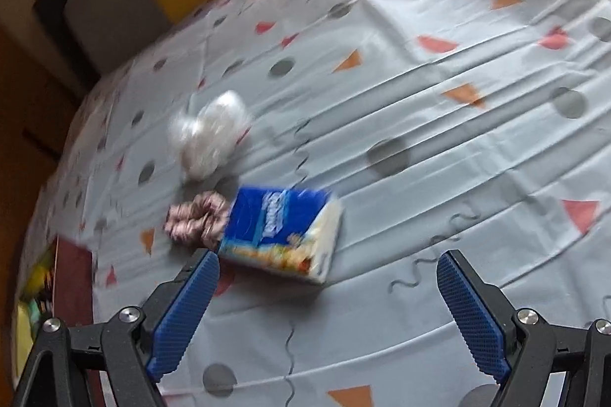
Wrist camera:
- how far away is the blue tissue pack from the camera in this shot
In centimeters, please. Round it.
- That's 18 cm.
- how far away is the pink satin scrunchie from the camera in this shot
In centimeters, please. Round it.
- That's 22 cm.
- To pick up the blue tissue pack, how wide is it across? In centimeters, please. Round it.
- The blue tissue pack: about 5 cm.
